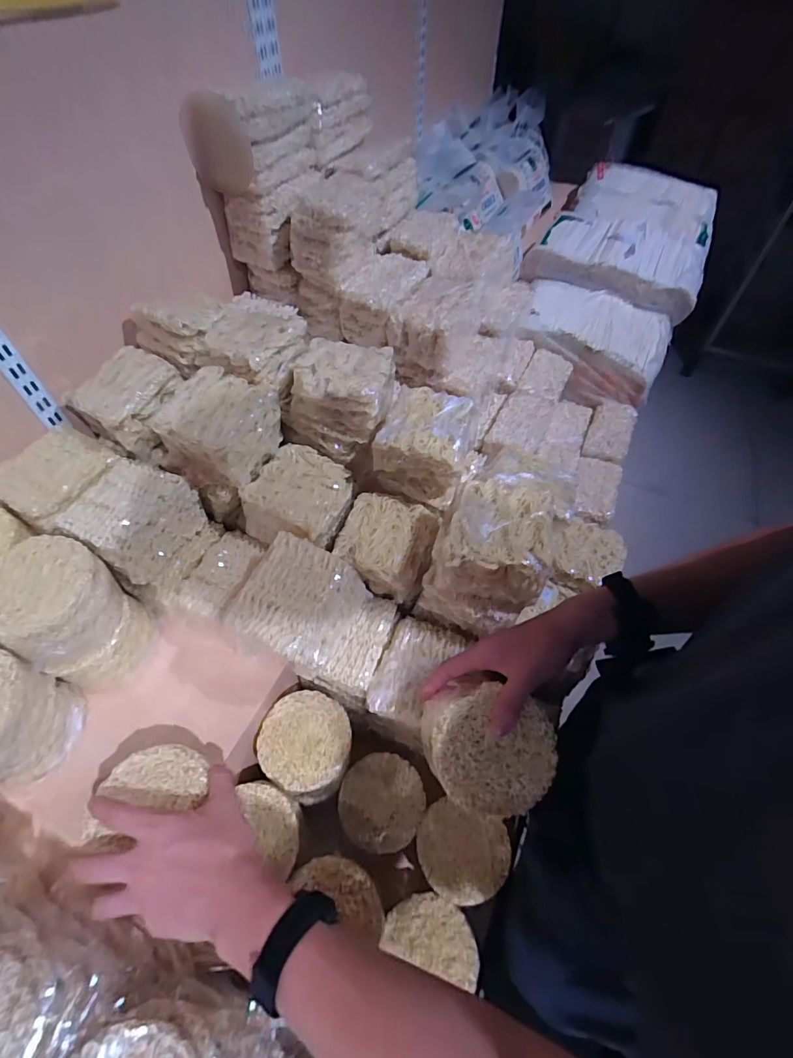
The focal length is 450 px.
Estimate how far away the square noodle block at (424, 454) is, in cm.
61.2
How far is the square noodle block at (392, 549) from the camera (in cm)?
60.8
